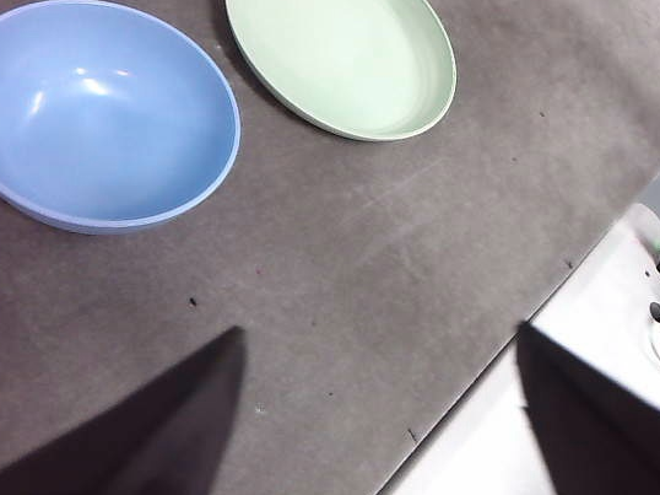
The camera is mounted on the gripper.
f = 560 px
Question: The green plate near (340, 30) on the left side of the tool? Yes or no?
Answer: Yes

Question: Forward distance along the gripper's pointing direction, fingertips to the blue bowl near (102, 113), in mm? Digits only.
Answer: 227

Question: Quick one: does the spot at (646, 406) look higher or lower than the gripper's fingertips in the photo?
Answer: Lower

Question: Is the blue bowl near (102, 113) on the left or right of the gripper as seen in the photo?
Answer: left

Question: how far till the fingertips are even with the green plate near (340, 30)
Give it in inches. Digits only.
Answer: 15.2

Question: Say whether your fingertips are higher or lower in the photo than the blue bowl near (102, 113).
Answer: Lower

